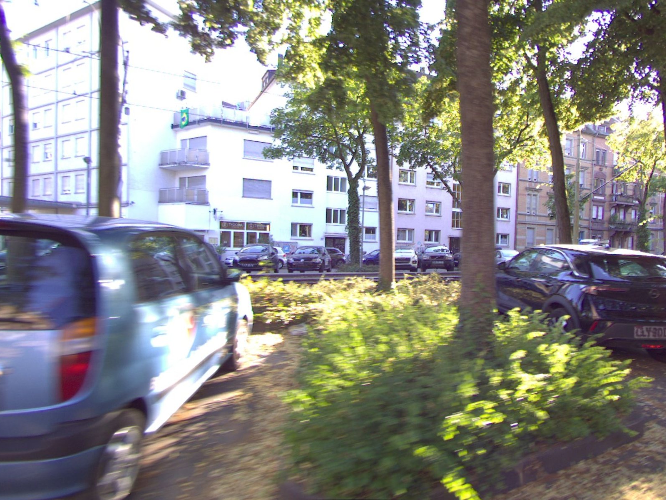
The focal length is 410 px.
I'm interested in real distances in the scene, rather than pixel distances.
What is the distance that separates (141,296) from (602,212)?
61514mm

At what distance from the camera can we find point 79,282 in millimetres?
2109

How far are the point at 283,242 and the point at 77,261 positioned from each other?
32291mm

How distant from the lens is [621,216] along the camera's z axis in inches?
2068

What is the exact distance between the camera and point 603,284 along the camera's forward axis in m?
4.91

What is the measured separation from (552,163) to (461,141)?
1073 centimetres

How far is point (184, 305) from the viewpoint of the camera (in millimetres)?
3129

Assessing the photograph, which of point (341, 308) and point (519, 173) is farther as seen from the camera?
point (519, 173)

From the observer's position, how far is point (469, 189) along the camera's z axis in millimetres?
3280

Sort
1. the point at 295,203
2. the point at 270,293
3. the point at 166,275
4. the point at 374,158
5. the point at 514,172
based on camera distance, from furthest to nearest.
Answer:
the point at 514,172 → the point at 295,203 → the point at 374,158 → the point at 270,293 → the point at 166,275

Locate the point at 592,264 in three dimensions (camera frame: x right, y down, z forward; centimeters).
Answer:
(342, 18, 520)

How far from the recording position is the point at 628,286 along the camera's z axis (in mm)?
4980

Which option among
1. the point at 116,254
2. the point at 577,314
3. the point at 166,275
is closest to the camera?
the point at 116,254

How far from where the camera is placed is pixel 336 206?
37026 mm

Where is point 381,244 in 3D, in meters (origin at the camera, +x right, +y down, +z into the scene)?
(1.07, -0.12, 8.84)

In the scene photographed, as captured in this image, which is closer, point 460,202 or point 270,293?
point 460,202

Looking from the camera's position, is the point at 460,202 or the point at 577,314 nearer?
the point at 460,202

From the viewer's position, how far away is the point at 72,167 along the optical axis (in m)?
35.4

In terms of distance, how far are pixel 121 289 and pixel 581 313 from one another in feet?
16.7

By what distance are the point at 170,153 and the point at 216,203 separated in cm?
598

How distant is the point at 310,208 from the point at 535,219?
91.8ft

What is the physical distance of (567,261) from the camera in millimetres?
5680

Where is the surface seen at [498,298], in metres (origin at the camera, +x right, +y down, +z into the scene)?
(3.01, 0.85, 7.28)
